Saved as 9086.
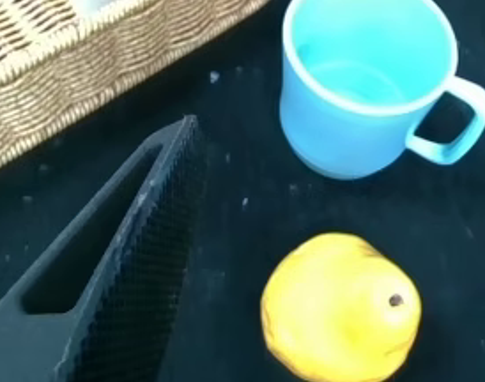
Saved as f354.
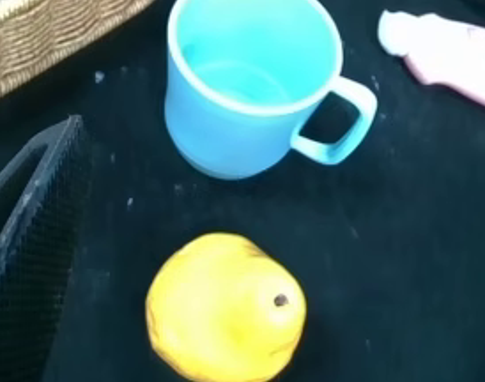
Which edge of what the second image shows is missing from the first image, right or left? right
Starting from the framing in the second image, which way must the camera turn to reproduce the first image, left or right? left
